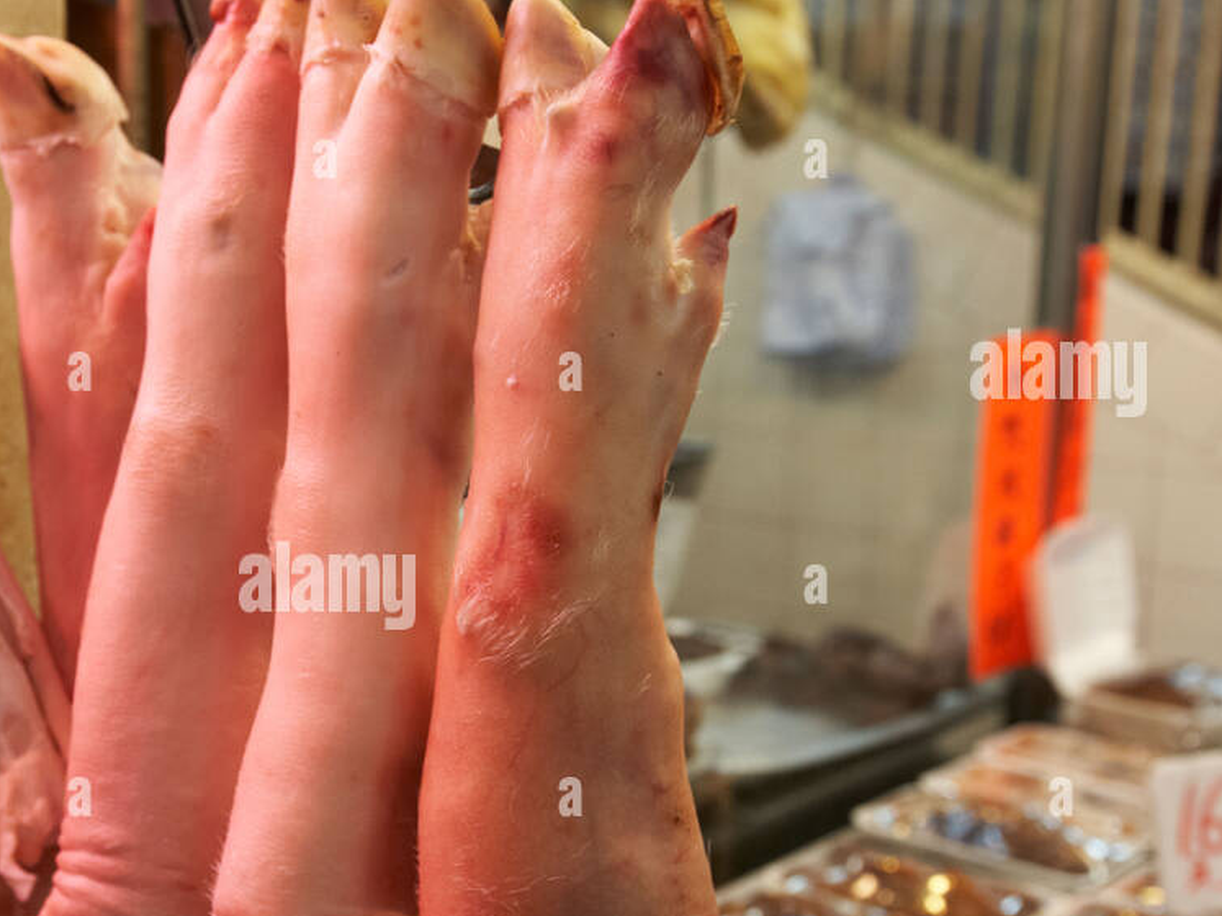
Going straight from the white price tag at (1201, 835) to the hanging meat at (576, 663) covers 87 cm.
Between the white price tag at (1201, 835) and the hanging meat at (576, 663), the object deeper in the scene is the white price tag.
